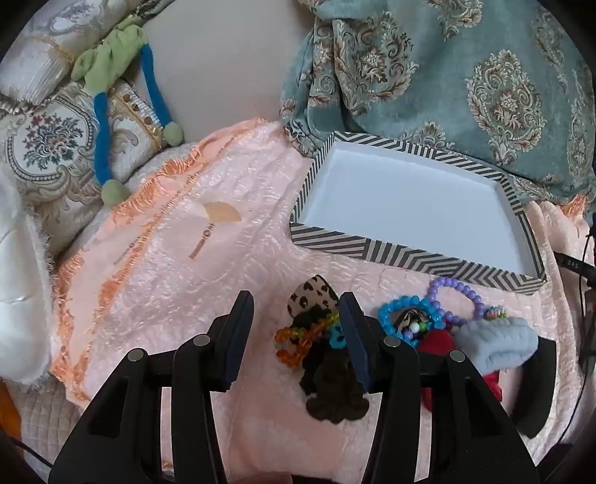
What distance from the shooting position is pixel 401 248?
0.194m

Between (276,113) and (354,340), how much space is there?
1.742ft

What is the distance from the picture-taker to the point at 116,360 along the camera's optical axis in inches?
5.80

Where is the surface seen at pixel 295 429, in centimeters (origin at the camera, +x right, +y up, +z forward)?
(0.0, -14.0, 13.2)

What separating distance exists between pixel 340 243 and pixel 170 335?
17.9 centimetres

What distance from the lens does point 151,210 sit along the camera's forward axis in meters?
0.323

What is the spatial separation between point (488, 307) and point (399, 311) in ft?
0.399

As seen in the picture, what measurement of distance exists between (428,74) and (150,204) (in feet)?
1.792

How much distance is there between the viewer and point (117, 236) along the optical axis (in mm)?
301

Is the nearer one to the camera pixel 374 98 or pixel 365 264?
pixel 365 264

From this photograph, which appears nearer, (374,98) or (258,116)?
(374,98)

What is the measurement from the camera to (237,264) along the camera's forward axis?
0.706 ft

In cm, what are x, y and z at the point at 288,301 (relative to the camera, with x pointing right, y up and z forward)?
(-0.5, -4.8, 18.9)

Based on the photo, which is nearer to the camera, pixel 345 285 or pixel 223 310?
pixel 223 310

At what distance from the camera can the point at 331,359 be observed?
0.141 meters

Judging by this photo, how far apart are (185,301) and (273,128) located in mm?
360

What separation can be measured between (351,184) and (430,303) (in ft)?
0.642

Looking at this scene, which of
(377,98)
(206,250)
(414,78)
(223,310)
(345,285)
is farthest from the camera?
(377,98)

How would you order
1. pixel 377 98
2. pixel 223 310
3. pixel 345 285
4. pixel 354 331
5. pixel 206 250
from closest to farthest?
pixel 354 331 → pixel 223 310 → pixel 345 285 → pixel 206 250 → pixel 377 98

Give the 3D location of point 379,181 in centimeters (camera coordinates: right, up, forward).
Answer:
(12.4, 9.2, 31.3)

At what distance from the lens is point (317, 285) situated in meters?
0.188

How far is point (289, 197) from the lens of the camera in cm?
29.1

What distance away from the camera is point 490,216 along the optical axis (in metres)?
0.254
